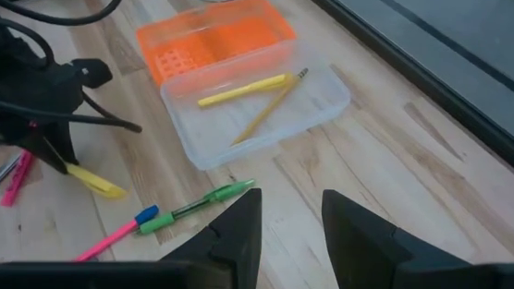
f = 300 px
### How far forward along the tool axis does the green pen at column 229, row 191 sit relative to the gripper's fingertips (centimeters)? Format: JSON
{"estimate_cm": 20.4}

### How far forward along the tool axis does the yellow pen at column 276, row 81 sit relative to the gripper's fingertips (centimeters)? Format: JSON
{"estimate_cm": 33.3}

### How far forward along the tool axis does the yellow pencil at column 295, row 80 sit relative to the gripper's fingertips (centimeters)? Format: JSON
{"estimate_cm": 34.2}

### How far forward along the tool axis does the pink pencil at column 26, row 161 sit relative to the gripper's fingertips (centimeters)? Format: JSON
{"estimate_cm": 23.3}

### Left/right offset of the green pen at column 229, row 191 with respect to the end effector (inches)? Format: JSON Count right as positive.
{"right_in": -2.0}

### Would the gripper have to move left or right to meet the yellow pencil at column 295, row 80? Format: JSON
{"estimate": "right"}

